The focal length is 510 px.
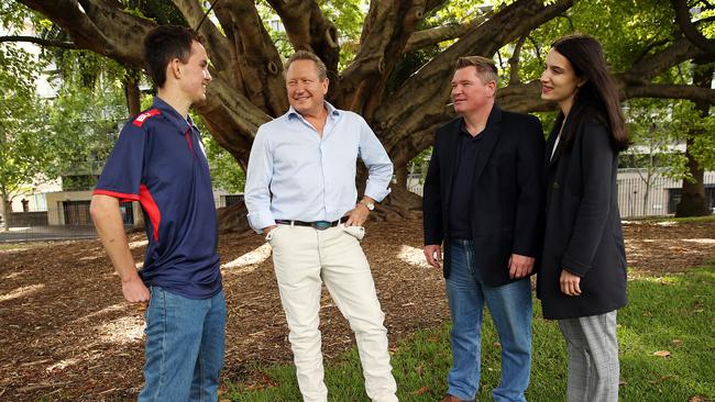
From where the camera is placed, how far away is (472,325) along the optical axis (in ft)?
11.5

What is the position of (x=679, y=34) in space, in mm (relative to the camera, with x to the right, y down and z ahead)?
(8586, -4447, 13680)

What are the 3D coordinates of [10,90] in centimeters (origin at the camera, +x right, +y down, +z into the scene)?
(-856, -273, 1265)

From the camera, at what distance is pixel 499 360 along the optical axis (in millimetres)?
4230

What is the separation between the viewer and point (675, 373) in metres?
3.85

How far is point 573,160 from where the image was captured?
8.50ft

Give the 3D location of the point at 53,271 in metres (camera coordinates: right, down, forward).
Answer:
(-5.53, 1.29, 9.33)

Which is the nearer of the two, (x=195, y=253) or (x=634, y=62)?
(x=195, y=253)

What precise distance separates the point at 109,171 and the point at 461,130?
84.9 inches

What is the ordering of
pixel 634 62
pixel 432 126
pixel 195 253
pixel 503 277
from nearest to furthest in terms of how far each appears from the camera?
pixel 195 253 → pixel 503 277 → pixel 432 126 → pixel 634 62

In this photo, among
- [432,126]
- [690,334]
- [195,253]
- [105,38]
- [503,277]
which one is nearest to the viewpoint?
[195,253]

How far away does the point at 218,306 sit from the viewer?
9.14 feet

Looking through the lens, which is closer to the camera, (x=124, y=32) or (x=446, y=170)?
(x=446, y=170)

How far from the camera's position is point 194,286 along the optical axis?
8.34 ft

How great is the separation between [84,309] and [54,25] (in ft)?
45.4

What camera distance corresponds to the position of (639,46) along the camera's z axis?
15.1m

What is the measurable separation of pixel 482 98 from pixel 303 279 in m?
1.64

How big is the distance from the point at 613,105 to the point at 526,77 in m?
16.8

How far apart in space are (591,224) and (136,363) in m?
3.87

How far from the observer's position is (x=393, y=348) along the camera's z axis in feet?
15.1

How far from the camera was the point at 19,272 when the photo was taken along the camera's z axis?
31.3 ft

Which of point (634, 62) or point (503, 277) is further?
point (634, 62)

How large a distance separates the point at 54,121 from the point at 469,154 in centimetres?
4018
